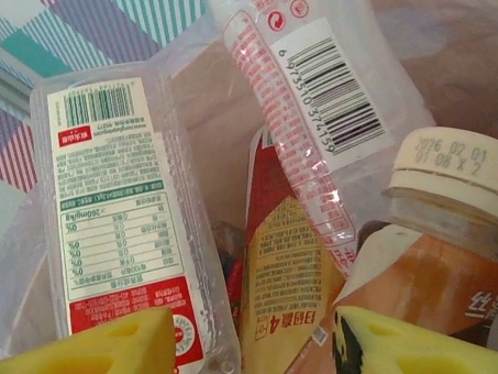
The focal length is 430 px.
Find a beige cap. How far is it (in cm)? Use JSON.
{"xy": [473, 169], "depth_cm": 9.8}
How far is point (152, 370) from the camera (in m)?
0.07
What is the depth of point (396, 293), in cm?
10.1
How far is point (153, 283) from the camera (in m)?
0.15
